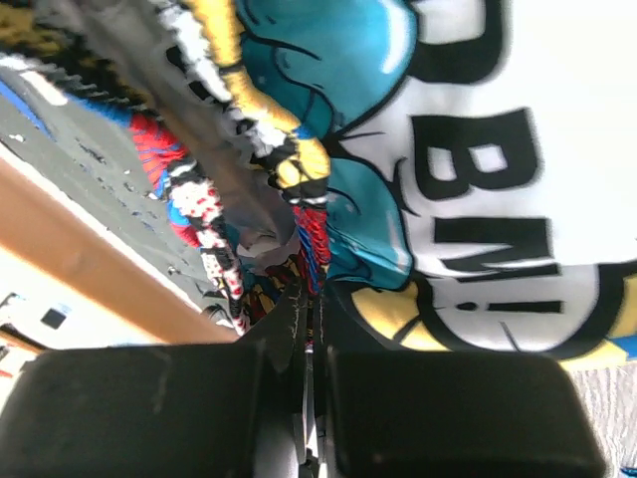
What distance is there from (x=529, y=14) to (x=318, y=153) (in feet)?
0.21

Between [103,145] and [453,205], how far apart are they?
16.1cm

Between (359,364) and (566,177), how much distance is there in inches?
4.48

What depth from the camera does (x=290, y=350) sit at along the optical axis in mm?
86

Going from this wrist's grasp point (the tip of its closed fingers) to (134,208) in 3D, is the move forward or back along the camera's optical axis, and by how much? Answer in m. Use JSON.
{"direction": "forward", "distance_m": 0.073}

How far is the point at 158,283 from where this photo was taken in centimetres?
29.2

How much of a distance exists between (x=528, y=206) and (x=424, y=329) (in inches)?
2.55

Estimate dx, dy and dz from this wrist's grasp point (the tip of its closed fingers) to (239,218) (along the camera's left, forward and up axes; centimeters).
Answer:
(3.3, 2.6, 2.7)

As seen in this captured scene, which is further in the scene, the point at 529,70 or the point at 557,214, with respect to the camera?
the point at 557,214

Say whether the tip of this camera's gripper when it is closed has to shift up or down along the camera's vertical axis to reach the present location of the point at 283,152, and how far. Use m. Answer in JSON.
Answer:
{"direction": "up", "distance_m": 0.045}

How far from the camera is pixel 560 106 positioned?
0.10 m

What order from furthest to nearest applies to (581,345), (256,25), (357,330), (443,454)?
(581,345) > (256,25) > (357,330) > (443,454)

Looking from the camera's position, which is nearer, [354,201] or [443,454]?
[443,454]

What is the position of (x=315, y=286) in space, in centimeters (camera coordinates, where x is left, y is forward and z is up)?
(0.2, 15.1, -1.8)

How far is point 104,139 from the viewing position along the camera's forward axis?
18.0cm

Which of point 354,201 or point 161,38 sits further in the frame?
point 354,201

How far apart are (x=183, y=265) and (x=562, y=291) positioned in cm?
21.6

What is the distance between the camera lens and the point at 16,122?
0.19m

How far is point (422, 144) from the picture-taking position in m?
0.13

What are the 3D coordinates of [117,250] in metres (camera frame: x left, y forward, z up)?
(0.140, 0.269, -0.008)

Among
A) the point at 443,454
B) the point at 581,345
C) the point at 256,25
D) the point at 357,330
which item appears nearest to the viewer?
the point at 443,454

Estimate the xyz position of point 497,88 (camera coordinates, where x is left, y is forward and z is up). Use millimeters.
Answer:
(-49, 106, 41)

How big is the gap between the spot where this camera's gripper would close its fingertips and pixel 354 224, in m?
0.03

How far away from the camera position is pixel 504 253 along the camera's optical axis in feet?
0.49

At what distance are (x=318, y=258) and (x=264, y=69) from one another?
0.227 ft

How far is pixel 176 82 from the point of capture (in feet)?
0.46

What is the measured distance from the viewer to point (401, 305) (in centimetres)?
17.1
